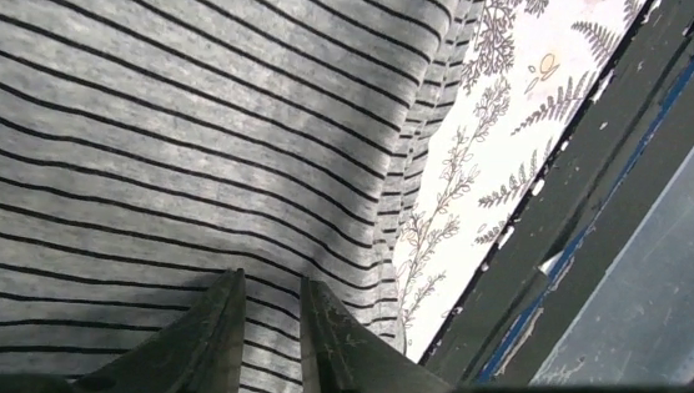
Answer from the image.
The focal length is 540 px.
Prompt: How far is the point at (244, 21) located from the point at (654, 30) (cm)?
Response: 20.2 centimeters

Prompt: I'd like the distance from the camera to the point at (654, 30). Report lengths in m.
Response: 0.248 meters

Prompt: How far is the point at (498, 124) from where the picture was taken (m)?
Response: 0.208 meters

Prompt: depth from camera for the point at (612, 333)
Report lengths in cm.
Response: 39.3 centimeters

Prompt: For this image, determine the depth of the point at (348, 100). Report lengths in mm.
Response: 142 millimeters

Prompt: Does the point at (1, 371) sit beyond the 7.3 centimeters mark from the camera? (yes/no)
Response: yes

